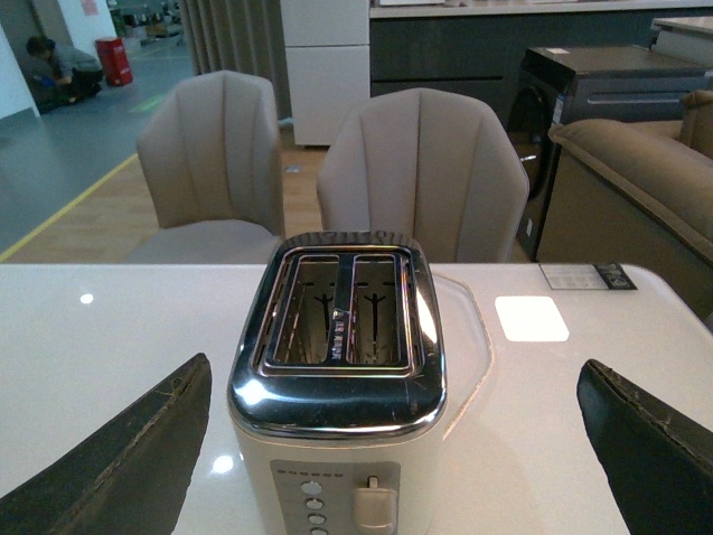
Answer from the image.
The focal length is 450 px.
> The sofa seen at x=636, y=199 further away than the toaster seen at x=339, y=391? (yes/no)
yes
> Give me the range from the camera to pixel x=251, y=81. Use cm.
Close to 130.8 cm.
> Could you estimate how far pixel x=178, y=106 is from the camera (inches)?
Roughly 53.1 in.
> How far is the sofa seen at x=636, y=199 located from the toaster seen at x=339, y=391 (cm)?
Around 125.1 cm, point to point.
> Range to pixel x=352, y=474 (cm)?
I'd say 28.0 cm.
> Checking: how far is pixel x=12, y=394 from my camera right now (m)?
About 0.543 m.
